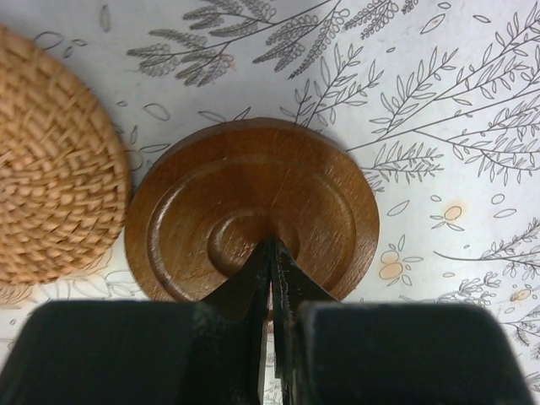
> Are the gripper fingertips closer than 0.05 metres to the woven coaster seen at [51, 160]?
Nope
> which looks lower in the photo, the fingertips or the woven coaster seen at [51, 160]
The fingertips
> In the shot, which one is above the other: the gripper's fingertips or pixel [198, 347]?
The gripper's fingertips
